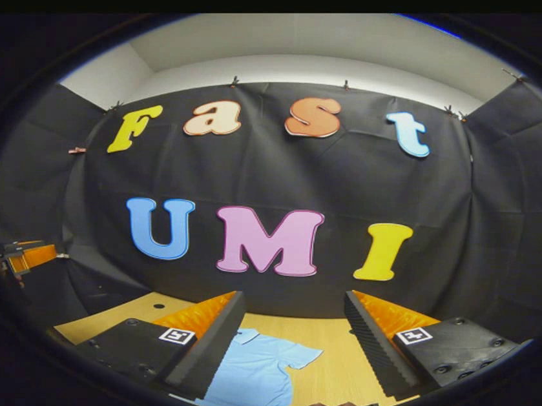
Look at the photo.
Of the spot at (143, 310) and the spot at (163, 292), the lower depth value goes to the spot at (143, 310).
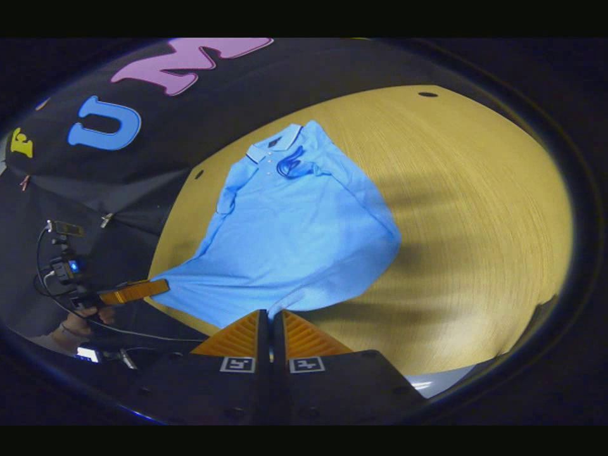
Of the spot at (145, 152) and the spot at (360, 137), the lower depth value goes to the spot at (360, 137).
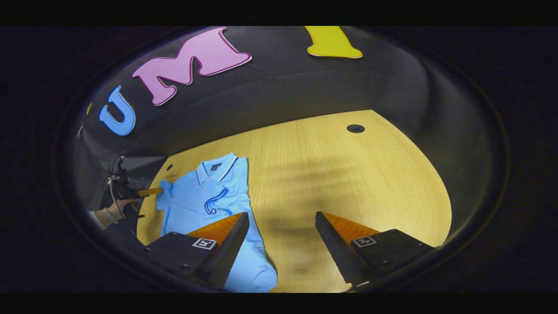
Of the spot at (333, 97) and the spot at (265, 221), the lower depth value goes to the spot at (265, 221).
